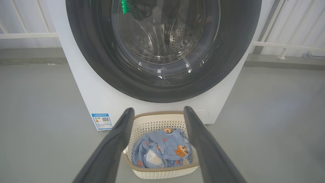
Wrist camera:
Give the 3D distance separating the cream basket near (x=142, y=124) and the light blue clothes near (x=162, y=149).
0.140 metres
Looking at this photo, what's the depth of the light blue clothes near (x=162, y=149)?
0.435 metres
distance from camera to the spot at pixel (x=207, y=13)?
0.352 metres
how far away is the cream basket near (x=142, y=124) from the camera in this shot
0.531 metres
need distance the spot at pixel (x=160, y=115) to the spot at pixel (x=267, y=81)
1.054 metres
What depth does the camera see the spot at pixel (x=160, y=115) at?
0.531 metres
